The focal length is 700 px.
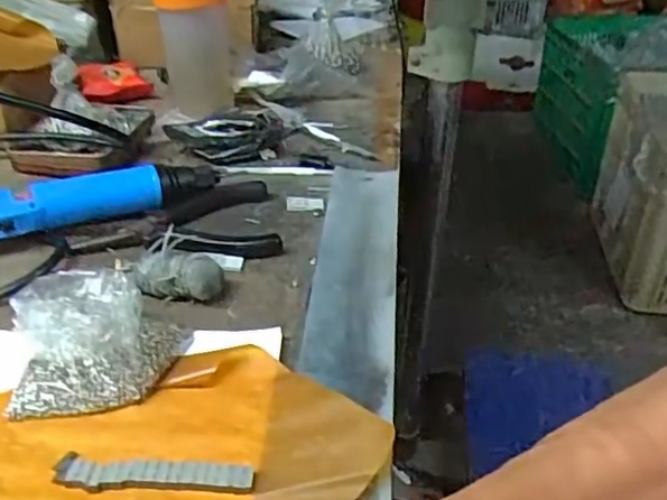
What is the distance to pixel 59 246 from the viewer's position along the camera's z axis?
0.49 m

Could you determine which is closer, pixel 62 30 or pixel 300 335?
pixel 300 335

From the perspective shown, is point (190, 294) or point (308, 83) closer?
point (190, 294)

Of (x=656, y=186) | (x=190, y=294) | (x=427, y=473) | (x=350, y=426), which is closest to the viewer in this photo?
(x=350, y=426)

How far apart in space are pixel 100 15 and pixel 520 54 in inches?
85.87

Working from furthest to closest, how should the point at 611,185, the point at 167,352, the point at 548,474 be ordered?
the point at 611,185
the point at 167,352
the point at 548,474

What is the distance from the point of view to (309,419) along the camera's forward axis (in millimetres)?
339

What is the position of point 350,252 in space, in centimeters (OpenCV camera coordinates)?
(1.1, 0.2, 48.4)

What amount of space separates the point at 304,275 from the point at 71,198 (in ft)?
0.60

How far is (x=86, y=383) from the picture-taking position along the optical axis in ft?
1.19

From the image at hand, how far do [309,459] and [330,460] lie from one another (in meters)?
0.01

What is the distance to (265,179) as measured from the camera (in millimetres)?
586

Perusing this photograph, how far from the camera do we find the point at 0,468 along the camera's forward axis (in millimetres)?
330

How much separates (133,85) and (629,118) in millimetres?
1319

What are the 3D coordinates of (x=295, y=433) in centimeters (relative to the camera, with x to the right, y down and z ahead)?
(-1.8, 8.8, 33.6)

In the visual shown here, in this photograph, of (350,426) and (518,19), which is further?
(518,19)

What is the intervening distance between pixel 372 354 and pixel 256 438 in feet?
0.29

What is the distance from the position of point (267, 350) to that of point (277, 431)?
6.4cm

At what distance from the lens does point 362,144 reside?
65.0 centimetres

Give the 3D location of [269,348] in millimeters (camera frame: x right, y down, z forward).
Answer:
(-36, 56, 397)

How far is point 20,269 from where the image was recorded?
486 millimetres

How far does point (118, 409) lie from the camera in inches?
14.23

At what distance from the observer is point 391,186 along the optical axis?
56.1 cm
